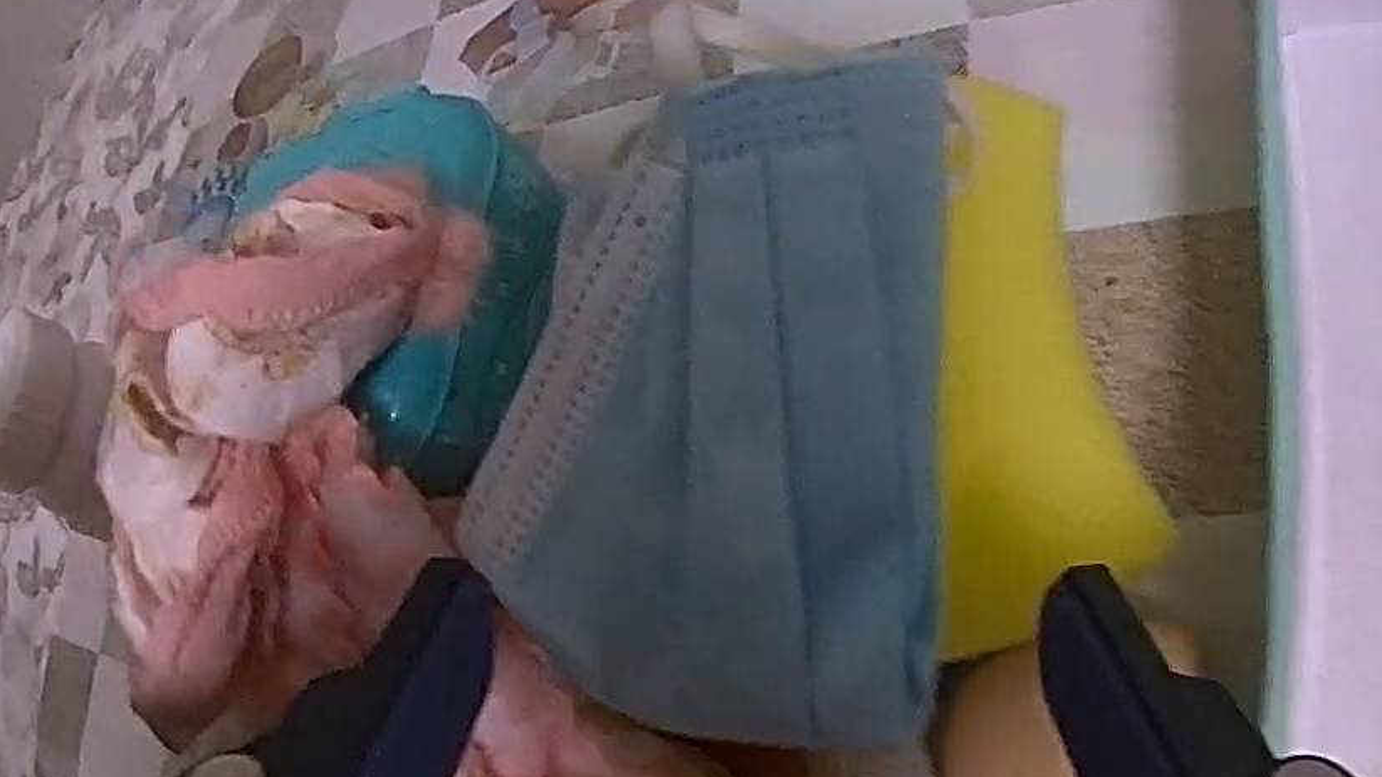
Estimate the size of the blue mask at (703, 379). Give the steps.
Real size ≈ 8.6 cm
Endpoints: (696, 735), (709, 87)
Size in pixels = √((709 - 696)² + (735 - 87)²) = 648 px
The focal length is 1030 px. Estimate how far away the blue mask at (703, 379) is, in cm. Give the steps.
Distance from the camera = focal length × real size / size in pixels = 1030 × 8.6 / 648 = 13.7 cm
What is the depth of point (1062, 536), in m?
0.146
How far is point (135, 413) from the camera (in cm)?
13.1
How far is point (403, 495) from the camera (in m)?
0.150
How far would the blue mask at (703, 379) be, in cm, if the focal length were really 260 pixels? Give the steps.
Distance from the camera = focal length × real size / size in pixels = 260 × 8.6 / 648 = 3.5 cm
